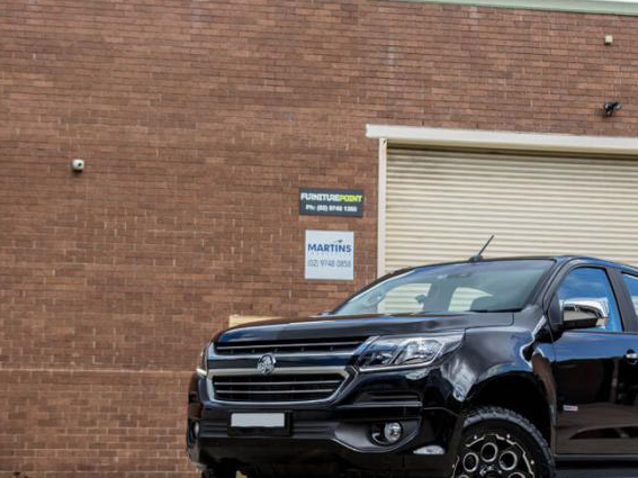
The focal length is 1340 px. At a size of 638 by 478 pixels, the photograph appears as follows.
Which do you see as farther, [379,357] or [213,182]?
[213,182]

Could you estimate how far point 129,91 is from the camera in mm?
17268

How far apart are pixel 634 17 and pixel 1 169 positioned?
8694 mm

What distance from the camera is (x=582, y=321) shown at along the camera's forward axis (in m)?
8.53

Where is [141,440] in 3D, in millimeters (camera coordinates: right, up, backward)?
(-2181, -2474, -16510)

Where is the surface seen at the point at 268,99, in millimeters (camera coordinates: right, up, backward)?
(-656, 1813, -17420)

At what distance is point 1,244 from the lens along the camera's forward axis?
55.2 ft

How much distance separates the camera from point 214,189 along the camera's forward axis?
17.1 metres

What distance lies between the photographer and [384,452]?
24.7 feet

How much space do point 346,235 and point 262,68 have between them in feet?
8.05

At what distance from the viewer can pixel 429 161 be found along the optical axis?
17.9 meters

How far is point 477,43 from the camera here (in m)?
17.9

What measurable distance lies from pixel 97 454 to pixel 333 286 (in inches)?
141

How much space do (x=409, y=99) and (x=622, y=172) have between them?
3190mm

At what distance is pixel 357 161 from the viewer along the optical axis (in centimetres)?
1746

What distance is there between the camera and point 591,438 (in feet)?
28.7

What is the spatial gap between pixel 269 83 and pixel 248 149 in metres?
0.93

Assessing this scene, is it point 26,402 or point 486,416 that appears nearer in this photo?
point 486,416

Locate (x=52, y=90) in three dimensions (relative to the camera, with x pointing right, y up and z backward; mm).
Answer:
(-3386, 1888, -17172)

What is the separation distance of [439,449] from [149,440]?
9.51 m

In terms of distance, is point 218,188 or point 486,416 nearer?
point 486,416
